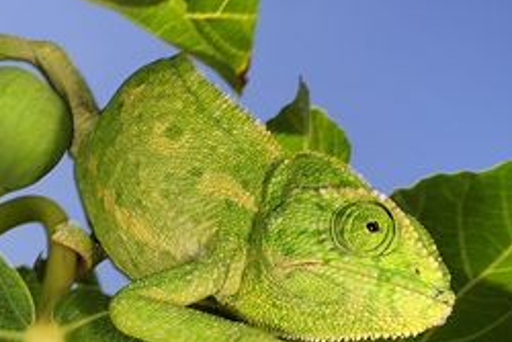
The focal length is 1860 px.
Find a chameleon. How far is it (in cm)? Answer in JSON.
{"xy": [244, 240], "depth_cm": 40.7}
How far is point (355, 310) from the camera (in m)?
0.386
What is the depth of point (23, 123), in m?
0.448
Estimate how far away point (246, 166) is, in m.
0.416
